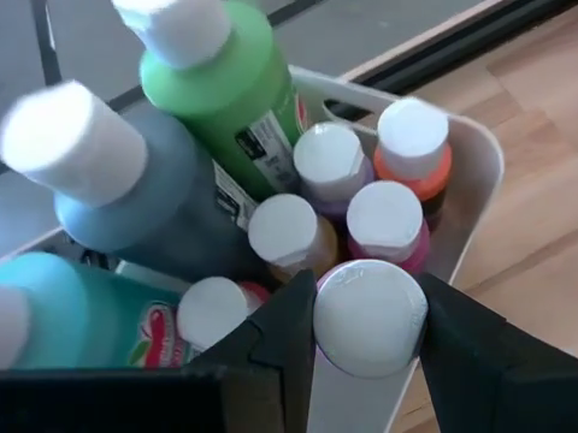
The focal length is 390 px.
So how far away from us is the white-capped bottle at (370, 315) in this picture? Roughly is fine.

The camera's distance to the white-capped bottle at (370, 315) comes out to 9 cm.

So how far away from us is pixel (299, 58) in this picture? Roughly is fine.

The camera's distance to pixel (299, 58) comes out to 138 cm.

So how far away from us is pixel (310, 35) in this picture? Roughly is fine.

The camera's distance to pixel (310, 35) comes out to 140 cm.

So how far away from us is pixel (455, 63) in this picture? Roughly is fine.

The camera's distance to pixel (455, 63) comes out to 26 cm.

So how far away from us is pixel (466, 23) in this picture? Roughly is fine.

The camera's distance to pixel (466, 23) comes out to 25 cm.

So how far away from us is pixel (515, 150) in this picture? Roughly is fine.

The camera's distance to pixel (515, 150) comes out to 23 cm.

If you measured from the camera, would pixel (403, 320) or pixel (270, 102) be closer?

Between pixel (403, 320) and pixel (270, 102), the one more in the foreground is pixel (403, 320).

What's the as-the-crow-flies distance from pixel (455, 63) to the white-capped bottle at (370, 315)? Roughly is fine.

A straight line from pixel (455, 63) to the white-capped bottle at (370, 315) would be 24 cm long.

